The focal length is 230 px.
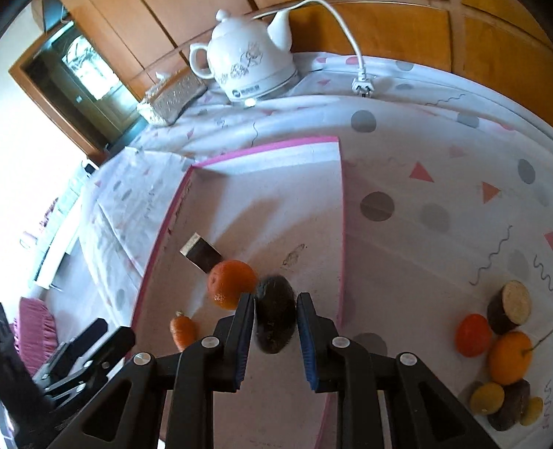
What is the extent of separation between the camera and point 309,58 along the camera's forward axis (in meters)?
0.349

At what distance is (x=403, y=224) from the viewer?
164mm

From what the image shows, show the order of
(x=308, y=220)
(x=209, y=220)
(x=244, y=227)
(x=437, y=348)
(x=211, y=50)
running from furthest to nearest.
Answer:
(x=211, y=50) → (x=209, y=220) → (x=244, y=227) → (x=308, y=220) → (x=437, y=348)

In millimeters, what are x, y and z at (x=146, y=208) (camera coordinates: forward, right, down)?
(318, -207, -29)

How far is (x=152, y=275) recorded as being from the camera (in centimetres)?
20.4

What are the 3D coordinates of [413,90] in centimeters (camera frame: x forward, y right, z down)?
(24.6, 20.1, -20.2)

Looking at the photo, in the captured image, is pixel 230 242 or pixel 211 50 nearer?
pixel 230 242

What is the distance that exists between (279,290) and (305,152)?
150 millimetres

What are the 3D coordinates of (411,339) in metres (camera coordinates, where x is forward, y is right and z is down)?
(0.121, 0.094, 0.077)

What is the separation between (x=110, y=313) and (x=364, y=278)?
1.217 feet

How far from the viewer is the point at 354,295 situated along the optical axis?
151mm

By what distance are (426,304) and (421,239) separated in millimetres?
52

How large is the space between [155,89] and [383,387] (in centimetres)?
66.4

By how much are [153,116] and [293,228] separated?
51.7 cm

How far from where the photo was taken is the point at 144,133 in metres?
0.564

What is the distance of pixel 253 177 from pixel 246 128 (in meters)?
0.099

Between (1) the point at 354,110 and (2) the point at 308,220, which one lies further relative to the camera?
(1) the point at 354,110

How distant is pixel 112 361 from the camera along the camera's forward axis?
4.13 inches

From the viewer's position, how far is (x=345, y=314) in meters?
0.146

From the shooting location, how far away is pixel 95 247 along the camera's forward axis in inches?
13.50

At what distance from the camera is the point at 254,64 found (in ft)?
0.975

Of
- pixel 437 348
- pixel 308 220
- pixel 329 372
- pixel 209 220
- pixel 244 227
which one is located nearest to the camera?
pixel 329 372

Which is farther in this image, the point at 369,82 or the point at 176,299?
the point at 369,82
